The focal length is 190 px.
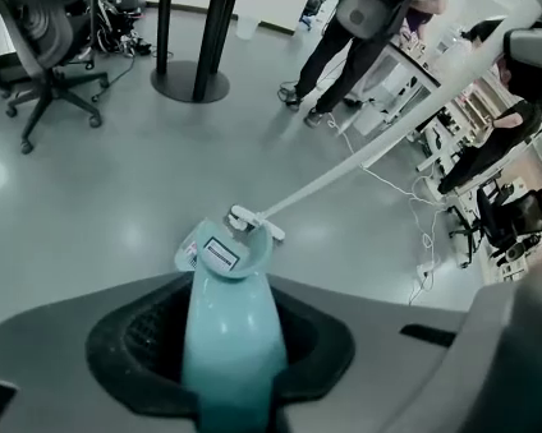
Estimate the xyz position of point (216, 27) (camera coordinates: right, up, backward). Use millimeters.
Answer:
(-204, 900, -630)

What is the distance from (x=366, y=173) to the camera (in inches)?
56.79

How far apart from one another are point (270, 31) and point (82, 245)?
3419 mm

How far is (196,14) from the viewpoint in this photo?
5.251ft

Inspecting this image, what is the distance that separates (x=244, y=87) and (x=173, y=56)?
26.39 inches

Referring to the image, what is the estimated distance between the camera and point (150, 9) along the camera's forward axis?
1.29 meters

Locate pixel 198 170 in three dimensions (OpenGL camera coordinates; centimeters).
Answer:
(-33.2, 21.2, -83.6)

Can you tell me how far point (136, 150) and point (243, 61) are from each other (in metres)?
1.38

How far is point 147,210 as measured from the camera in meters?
0.67

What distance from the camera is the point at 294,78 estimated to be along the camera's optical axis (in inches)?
64.49

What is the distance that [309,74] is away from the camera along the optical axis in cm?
111.5

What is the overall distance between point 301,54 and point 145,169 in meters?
2.57

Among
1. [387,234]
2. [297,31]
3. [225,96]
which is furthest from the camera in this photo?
[297,31]

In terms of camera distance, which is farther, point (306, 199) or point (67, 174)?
point (306, 199)

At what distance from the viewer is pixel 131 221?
2.050ft

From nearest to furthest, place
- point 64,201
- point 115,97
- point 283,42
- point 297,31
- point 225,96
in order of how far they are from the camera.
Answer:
point 64,201
point 115,97
point 225,96
point 283,42
point 297,31

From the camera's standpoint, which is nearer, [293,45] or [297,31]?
[293,45]

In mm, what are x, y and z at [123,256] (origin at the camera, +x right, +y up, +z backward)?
(-522, -169, -575)

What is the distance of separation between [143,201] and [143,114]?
544mm

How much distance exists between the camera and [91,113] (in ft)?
1.91

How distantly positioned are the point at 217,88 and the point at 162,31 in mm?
537

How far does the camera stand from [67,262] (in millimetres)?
458
